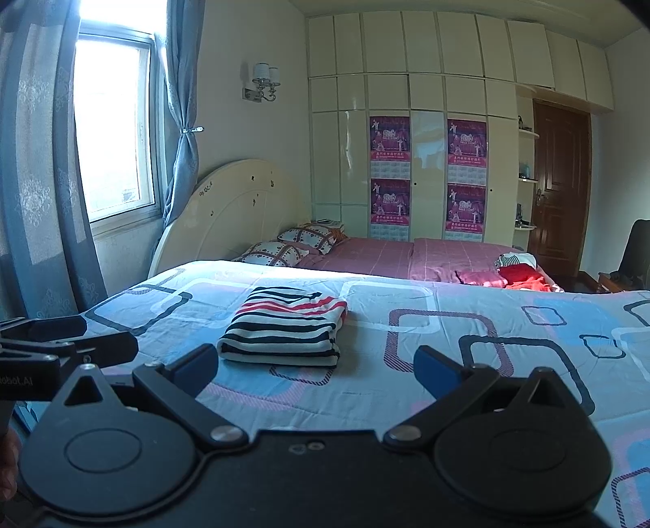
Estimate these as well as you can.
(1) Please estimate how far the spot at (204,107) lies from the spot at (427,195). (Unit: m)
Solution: 2.21m
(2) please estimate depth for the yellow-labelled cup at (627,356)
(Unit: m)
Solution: no yellow-labelled cup in this image
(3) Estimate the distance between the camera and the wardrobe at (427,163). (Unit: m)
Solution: 2.71m
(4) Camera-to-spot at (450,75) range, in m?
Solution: 2.26m
